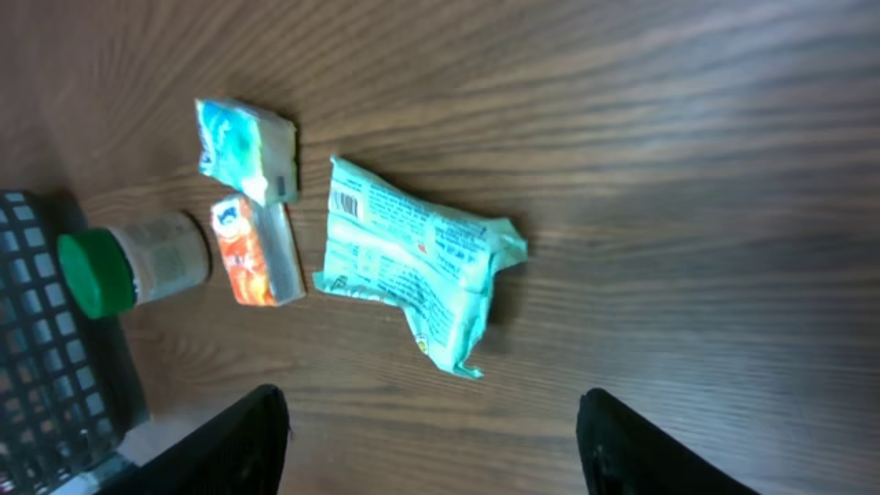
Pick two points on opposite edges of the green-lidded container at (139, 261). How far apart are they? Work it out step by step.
Physical size ~ 6.0 cm
Edges: (126, 225), (144, 303)
Apparent size = sqrt((144 - 126)**2 + (303 - 225)**2) = 80 px
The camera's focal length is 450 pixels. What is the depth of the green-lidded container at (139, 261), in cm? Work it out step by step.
Depth = focal length * physical size / apparent size = 450 * 6.0 / 80 = 33.8 cm
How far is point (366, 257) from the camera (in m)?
0.228
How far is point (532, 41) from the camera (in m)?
0.174
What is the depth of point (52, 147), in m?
0.544
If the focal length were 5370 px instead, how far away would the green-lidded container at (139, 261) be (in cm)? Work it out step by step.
Depth = focal length * physical size / apparent size = 5370 * 6.0 / 80 = 402.8 cm
